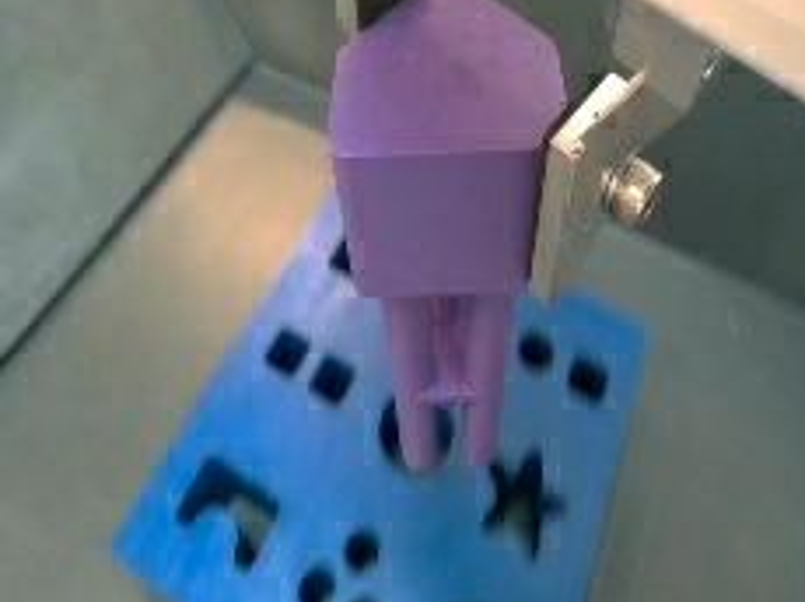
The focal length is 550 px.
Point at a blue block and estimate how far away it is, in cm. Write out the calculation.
Pixel: (285, 519)
Edge pixels: (193, 411), (590, 568)
Size in the image = √((590 − 193)² + (568 − 411)²) = 427 px
Physical size ≈ 22.9 cm
Distance = focal length × physical size ÷ size in the image = 550 × 22.9 ÷ 427 = 29.5 cm
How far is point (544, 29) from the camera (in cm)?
39.8
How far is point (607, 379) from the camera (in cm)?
32.7
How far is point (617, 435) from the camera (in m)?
0.309
